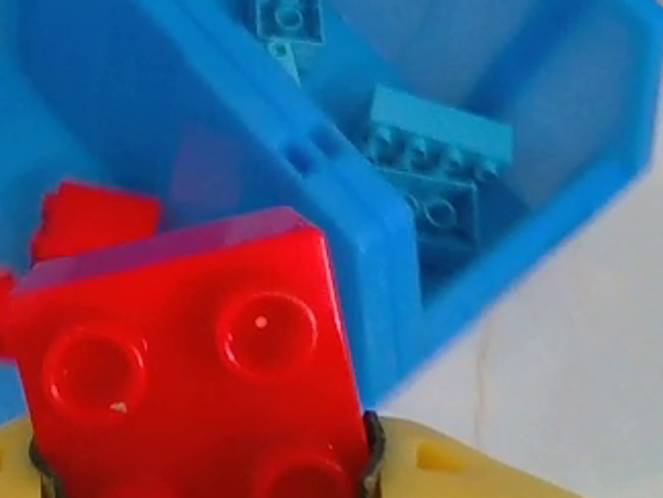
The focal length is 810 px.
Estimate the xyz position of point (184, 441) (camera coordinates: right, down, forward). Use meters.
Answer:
(-0.015, 0.019, 0.080)

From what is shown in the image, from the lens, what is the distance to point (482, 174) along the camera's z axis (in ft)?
1.173

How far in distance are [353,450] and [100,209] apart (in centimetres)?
22.1

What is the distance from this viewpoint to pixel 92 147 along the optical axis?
32.1 cm

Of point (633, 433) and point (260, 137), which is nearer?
point (260, 137)

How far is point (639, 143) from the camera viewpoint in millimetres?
329

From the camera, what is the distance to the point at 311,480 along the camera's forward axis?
82 mm

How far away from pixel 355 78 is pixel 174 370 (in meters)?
0.324

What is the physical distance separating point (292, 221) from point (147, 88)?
0.636ft

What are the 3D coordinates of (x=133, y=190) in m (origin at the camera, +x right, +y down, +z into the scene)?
(-0.079, -0.023, 0.314)

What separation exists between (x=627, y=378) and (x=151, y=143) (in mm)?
224

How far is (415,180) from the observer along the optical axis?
34.4 centimetres

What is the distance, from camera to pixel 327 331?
0.265 ft

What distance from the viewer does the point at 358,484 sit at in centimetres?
8.2

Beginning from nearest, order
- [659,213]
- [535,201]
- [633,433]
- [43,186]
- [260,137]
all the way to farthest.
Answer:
1. [260,137]
2. [43,186]
3. [633,433]
4. [535,201]
5. [659,213]

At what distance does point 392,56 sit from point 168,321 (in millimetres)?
334

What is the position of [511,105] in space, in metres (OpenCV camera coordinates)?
(0.077, -0.063, 0.360)

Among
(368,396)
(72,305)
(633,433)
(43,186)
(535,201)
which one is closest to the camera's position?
(72,305)

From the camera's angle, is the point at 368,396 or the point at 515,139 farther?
the point at 515,139

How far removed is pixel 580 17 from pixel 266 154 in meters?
0.155

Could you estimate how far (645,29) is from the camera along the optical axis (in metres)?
0.302

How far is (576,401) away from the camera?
0.353 metres

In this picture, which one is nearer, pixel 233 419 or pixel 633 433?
pixel 233 419
